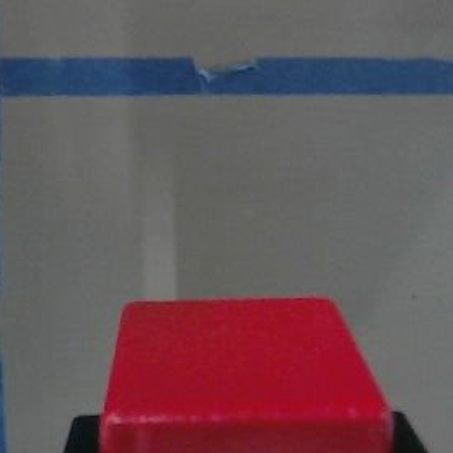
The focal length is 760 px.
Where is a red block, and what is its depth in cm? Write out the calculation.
Pixel: (246, 432)
Endpoints: (101, 435), (390, 435)
Size in the image = 390 - 101 = 289 px
Actual size ≈ 5.2 cm
Depth = focal length × actual size / size in the image = 760 × 5.2 / 289 = 13.7 cm
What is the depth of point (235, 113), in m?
0.199
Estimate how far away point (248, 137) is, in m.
0.201
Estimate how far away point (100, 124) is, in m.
0.196
